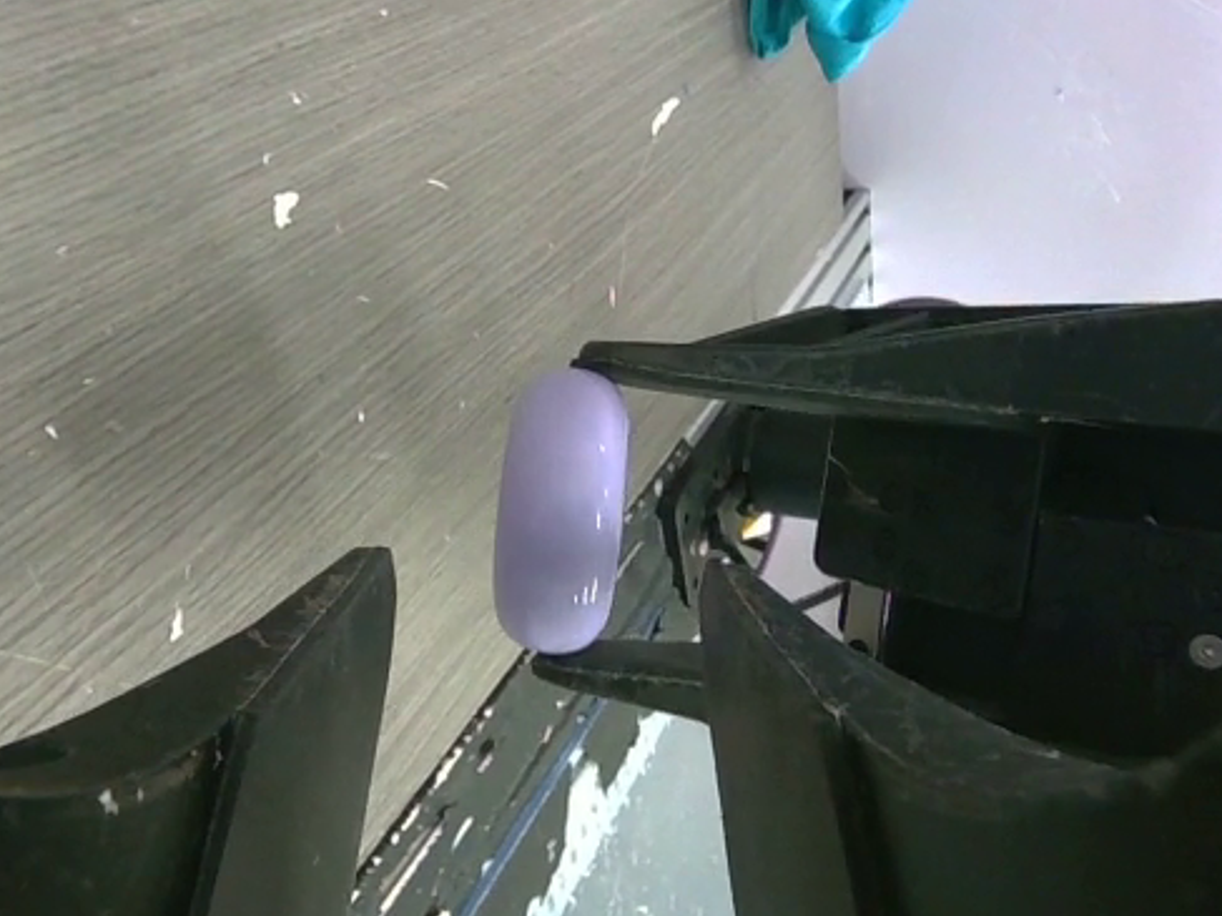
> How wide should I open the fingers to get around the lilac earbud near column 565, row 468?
The lilac earbud near column 565, row 468: about 1.9 cm.
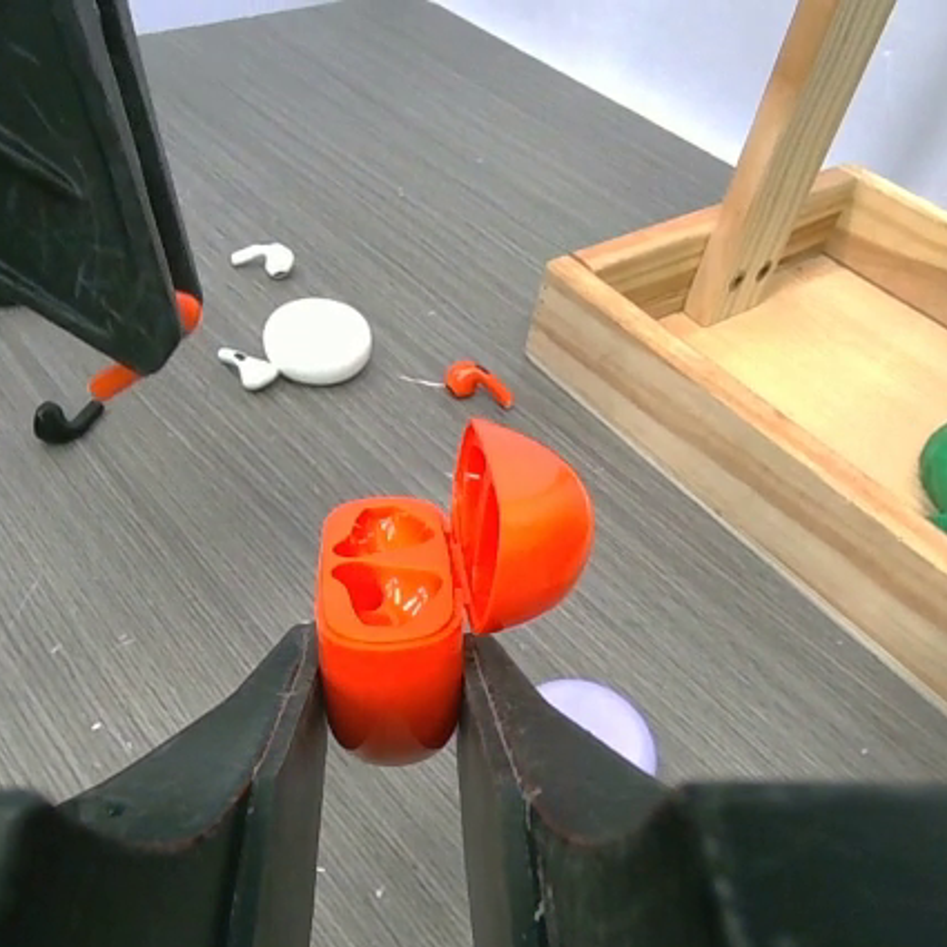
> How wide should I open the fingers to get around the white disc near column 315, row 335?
The white disc near column 315, row 335: about 4.8 cm.
